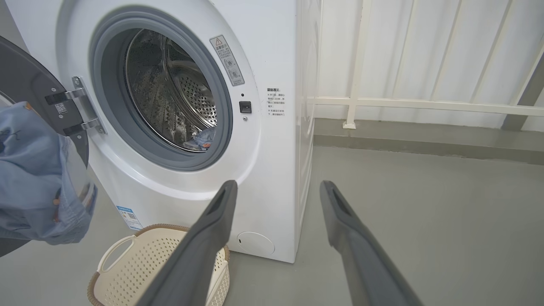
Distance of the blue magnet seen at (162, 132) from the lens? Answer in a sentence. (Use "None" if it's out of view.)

None

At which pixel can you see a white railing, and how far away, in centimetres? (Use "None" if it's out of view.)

(425, 104), 100.4 cm

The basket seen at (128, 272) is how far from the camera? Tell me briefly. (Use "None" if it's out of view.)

50.4 cm, roughly.

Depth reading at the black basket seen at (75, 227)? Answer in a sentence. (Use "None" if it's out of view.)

None

